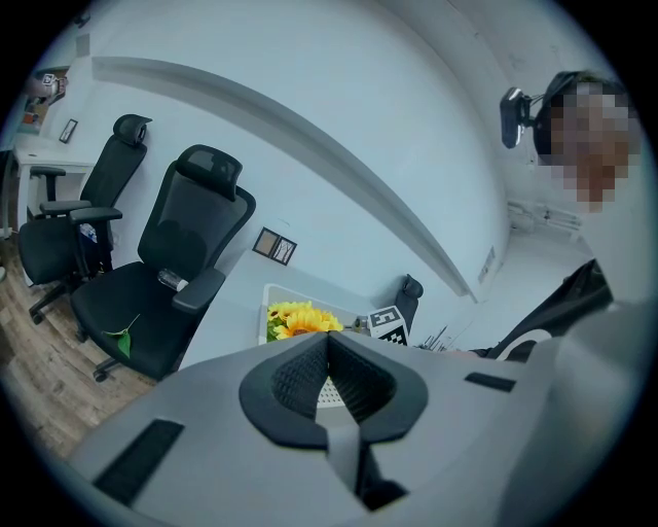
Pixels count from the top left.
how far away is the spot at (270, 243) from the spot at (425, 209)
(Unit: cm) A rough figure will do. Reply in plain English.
The 3D distance between the spot at (425, 209) and the spot at (270, 243) comes to 105 cm.
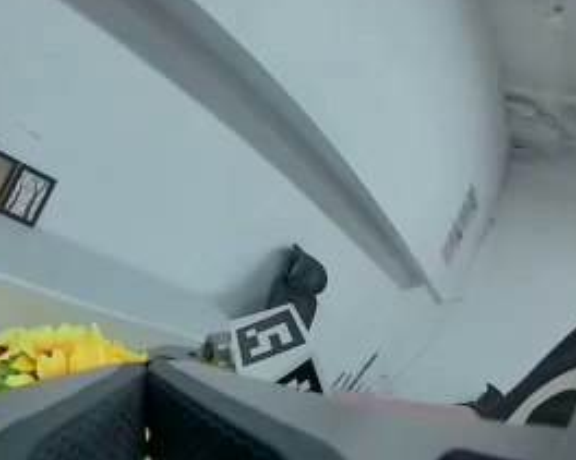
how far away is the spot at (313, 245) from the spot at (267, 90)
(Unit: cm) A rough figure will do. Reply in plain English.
The 3D distance between the spot at (267, 90) and the spot at (313, 245) comes to 78 cm.
